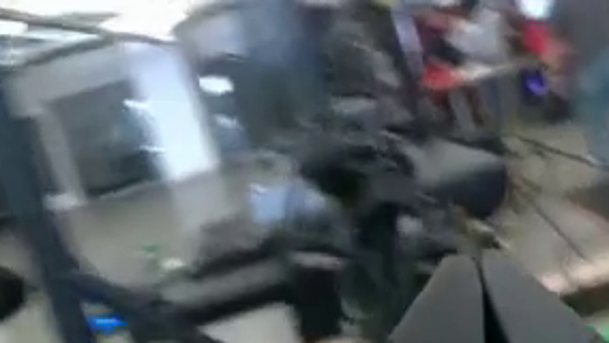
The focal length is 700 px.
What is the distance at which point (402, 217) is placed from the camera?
0.70m

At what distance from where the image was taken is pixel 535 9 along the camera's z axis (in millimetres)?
3794

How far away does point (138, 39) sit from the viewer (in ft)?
12.07

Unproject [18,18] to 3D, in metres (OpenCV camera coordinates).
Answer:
(-1.436, -0.782, 3.727)

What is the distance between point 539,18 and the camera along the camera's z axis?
3.80 metres

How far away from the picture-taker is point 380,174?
69.9 cm

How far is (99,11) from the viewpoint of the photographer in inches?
145.52

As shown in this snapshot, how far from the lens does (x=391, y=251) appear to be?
0.69m

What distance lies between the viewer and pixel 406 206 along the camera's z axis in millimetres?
695

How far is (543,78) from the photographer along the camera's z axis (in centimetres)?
383.5
